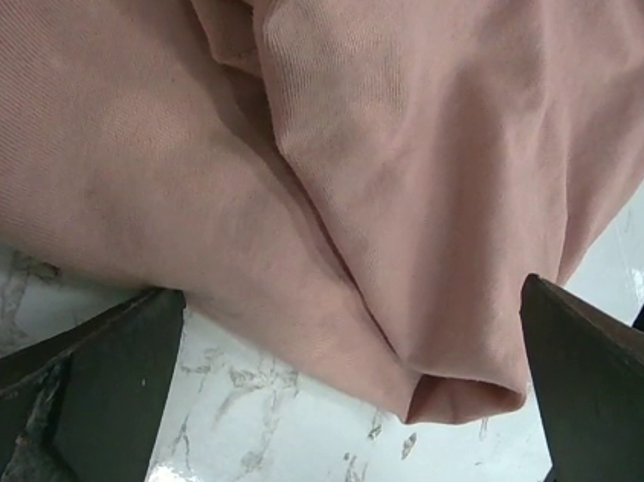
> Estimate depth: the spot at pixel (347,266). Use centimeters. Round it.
approx. 19 cm
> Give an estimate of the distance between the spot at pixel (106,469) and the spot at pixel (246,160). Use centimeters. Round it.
approx. 8 cm
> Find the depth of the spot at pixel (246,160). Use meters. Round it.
approx. 0.15 m
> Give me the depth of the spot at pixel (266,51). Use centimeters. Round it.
approx. 12 cm
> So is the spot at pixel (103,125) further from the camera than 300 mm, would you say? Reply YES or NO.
NO
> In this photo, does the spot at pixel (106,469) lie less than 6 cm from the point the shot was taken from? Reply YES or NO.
NO
